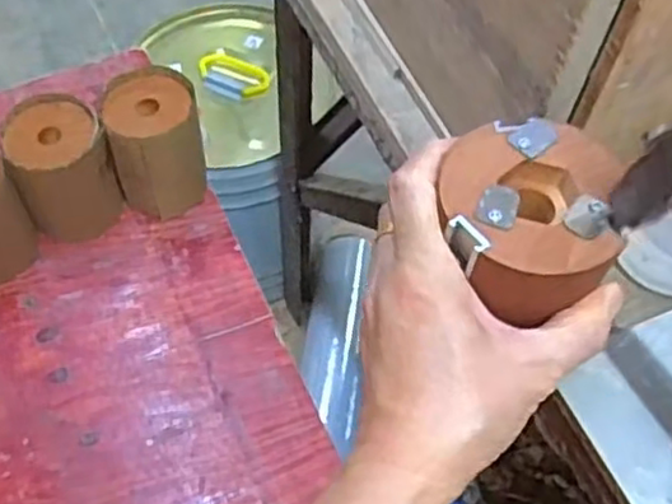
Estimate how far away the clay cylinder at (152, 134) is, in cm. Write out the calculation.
Edges: (135, 70), (178, 216)
True span ≈ 13.6 cm
Apparent span = sqrt((178 - 135)^2 + (216 - 70)^2) = 152 px
Focal length ≈ 800 px
Distance from the camera = focal length * true span / apparent span = 800 * 13.6 / 152 = 71.6 cm
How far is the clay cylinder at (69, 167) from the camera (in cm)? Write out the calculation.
Edges: (38, 95), (86, 240)
True span ≈ 13.7 cm
Apparent span = sqrt((86 - 38)^2 + (240 - 95)^2) = 153 px
Distance from the camera = focal length * true span / apparent span = 800 * 13.7 / 153 = 71.6 cm
